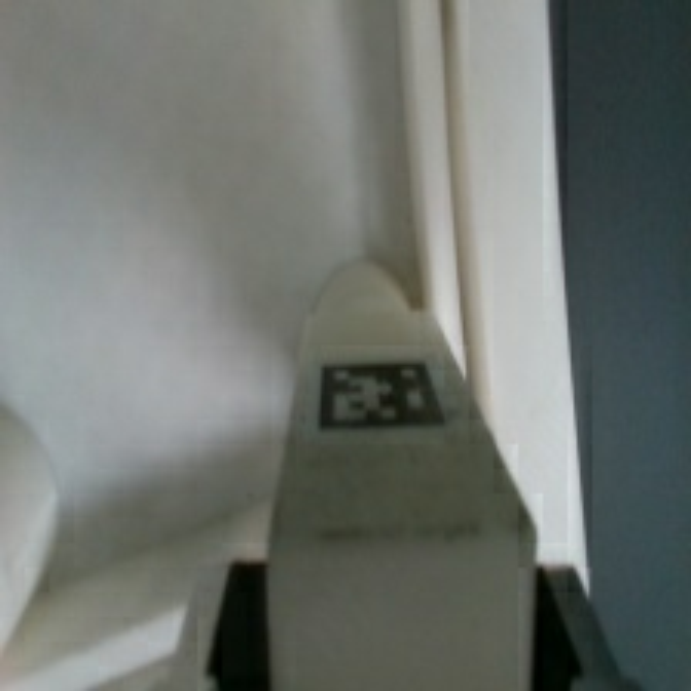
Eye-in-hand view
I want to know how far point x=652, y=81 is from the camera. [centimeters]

Maybe 14.0 cm.

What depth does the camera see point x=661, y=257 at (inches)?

Close to 5.8 in.

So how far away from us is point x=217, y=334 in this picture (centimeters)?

The camera is 14.2 cm from point x=217, y=334.

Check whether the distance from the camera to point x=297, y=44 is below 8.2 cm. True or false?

False

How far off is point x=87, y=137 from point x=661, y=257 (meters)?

About 0.167 m.

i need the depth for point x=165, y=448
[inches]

Close to 5.8 in.

